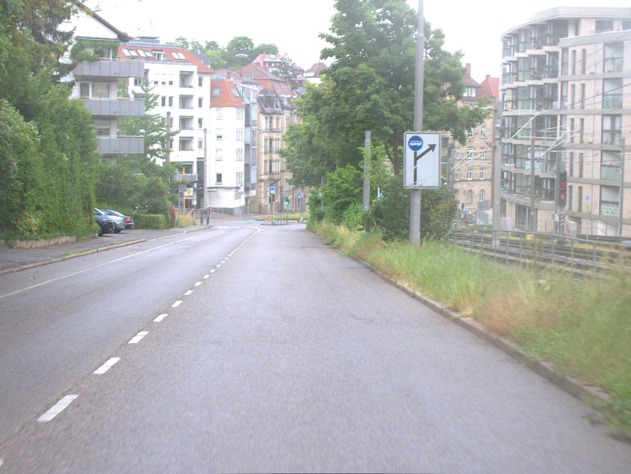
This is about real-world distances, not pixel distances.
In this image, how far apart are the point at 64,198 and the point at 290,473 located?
43.2m

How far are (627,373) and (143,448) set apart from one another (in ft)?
14.7

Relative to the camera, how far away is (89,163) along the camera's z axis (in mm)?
54571

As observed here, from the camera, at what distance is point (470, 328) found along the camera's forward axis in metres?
18.2

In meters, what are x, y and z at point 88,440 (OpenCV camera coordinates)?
(-1.49, 1.32, 8.84)

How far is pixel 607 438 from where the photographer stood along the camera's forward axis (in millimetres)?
9339

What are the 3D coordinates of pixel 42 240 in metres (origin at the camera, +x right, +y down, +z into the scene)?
(-9.45, 0.13, 46.78)

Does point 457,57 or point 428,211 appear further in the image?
point 457,57

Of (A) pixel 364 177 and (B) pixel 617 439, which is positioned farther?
(A) pixel 364 177

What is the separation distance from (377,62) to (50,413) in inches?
1233

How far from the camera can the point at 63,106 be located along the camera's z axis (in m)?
51.0

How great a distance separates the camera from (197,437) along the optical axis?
30.3ft

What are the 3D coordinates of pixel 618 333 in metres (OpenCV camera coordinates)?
(2.76, 0.87, 12.30)

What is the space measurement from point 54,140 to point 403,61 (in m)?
15.0

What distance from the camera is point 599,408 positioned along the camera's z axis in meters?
10.3

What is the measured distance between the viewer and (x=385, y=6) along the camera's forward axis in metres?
42.7

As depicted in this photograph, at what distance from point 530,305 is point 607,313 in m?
3.86

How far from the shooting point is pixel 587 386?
11.4 meters

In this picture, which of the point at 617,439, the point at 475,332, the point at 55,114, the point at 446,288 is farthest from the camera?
the point at 55,114

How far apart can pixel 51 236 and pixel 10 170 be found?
3373 millimetres

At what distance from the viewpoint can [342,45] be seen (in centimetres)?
4162

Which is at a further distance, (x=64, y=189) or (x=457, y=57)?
(x=64, y=189)

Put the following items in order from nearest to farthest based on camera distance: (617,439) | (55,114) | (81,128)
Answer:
1. (617,439)
2. (55,114)
3. (81,128)
